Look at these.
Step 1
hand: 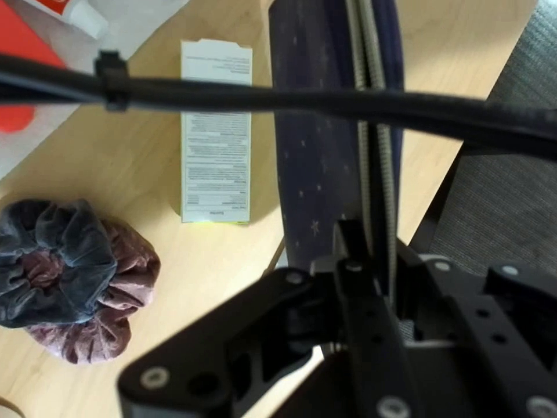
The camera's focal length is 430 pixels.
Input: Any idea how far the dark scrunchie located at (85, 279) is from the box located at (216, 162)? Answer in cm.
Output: About 12.5 centimetres.
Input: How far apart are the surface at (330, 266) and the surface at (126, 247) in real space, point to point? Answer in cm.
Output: About 23.9 centimetres.
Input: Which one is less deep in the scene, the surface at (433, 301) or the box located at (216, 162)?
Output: The surface at (433, 301).
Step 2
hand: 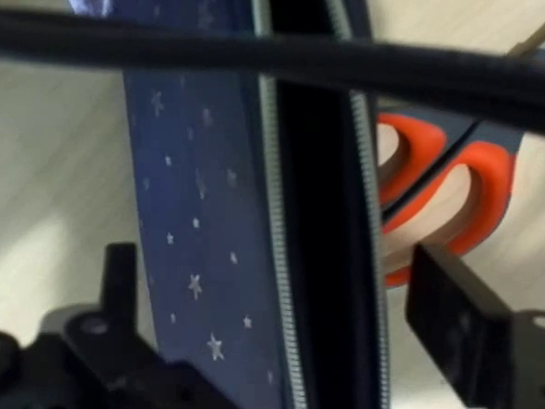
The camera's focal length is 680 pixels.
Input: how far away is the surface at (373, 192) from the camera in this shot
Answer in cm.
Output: About 15.0 centimetres.
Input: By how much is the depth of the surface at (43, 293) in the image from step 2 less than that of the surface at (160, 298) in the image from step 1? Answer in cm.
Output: 9.6 centimetres.
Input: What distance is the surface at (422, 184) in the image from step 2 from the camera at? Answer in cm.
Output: About 28.3 centimetres.
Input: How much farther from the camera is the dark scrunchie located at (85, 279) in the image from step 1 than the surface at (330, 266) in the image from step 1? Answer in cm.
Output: About 17.6 centimetres.
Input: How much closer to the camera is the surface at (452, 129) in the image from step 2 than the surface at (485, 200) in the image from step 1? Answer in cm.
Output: 109.9 centimetres.
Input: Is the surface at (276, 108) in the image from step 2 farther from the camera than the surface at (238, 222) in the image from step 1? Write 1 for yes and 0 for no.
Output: 0
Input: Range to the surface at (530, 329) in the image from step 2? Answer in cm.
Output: About 13.1 centimetres.
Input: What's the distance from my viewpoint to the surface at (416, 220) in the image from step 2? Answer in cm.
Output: About 29.8 centimetres.
